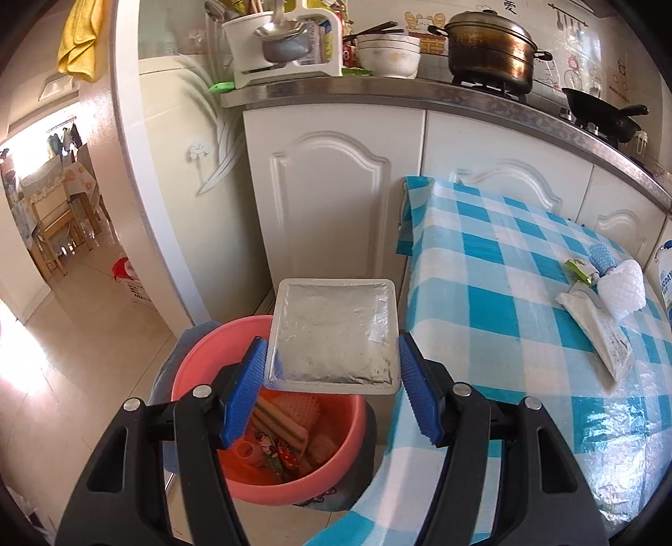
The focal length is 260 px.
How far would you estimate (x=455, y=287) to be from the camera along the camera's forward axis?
0.787 feet

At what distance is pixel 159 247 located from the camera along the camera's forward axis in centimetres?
43.6

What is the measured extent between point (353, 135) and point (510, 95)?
49.5 centimetres

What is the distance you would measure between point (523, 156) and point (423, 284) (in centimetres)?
40.5

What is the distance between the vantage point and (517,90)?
1.362ft

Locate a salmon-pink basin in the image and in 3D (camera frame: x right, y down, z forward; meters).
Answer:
(202, 361), at (-0.167, 0.112, 0.287)

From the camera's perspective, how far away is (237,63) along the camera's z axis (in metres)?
0.37

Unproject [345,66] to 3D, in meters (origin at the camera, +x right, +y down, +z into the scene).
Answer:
(0.026, -0.425, 0.402)

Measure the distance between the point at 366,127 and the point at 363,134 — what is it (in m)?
0.02

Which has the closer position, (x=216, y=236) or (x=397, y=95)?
(x=397, y=95)

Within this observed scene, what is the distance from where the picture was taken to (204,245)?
61.5 centimetres

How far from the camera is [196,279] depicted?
0.61 meters

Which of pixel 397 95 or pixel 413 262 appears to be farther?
pixel 397 95

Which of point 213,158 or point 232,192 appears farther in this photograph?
point 232,192

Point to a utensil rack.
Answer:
(246,46)

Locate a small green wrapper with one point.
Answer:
(582,269)

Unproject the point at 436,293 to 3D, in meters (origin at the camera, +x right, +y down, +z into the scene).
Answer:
(0.100, 0.018, 0.234)

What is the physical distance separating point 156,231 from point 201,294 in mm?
258

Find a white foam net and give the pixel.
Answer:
[622,284]

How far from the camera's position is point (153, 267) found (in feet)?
1.63

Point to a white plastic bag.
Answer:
(597, 332)

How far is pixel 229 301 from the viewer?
2.520 feet

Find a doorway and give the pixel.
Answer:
(51, 202)
